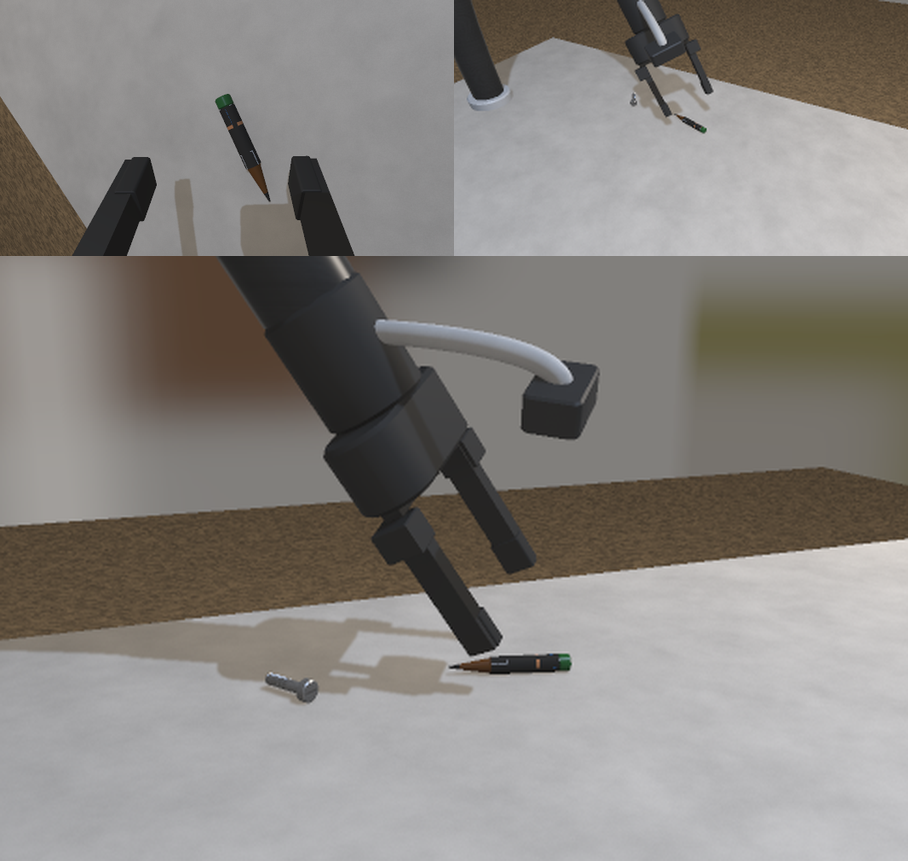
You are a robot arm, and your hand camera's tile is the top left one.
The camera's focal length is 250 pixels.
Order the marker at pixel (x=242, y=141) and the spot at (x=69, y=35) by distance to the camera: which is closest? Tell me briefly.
The marker at pixel (x=242, y=141) is in front.
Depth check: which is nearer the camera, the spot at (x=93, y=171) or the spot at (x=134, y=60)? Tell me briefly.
I'd say the spot at (x=134, y=60).
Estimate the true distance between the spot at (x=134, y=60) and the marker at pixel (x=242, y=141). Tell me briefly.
About 12.2 cm apart.
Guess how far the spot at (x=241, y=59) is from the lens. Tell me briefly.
Its depth is about 18.9 cm.
